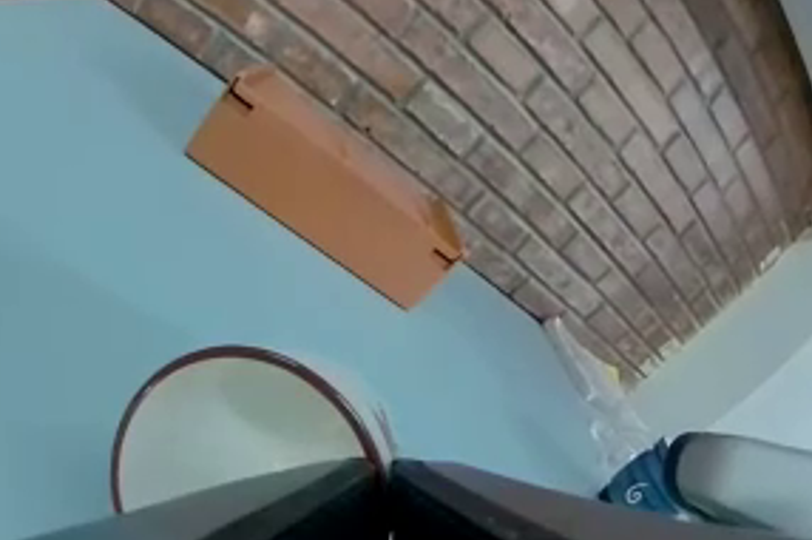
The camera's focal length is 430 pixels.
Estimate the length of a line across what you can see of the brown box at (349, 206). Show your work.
True size ≈ 23.1 cm
Endpoints: (219, 103), (439, 277)
Size in the image = √((439 - 219)² + (277 - 103)²) = 280 px
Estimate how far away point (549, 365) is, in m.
0.598
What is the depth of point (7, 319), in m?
0.141
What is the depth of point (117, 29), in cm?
40.7
